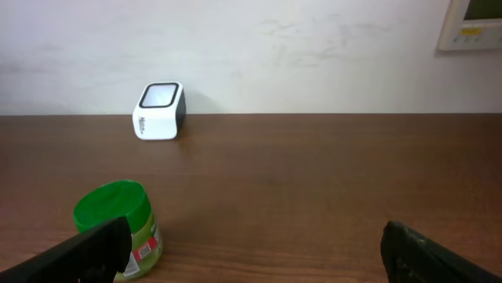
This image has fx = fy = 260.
Ignoring left-right and up-down, how far ahead of the fingers along the tool axis is the barcode located at (145, 251)?
A) 7.7 centimeters
B) 16.2 centimeters
C) 11.2 centimeters
C) 11.2 centimeters

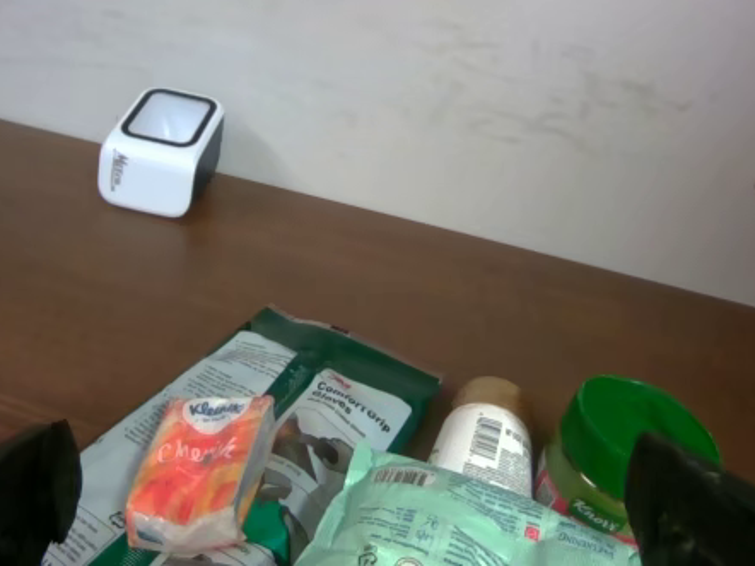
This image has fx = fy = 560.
Ignoring left-right and up-down, how far ahead of the fingers along the tool axis is the jar located at (619, 409)?
A) 2.5 centimeters
B) 4.5 centimeters
C) 8.0 centimeters
D) 14.3 centimeters
D) 14.3 centimeters

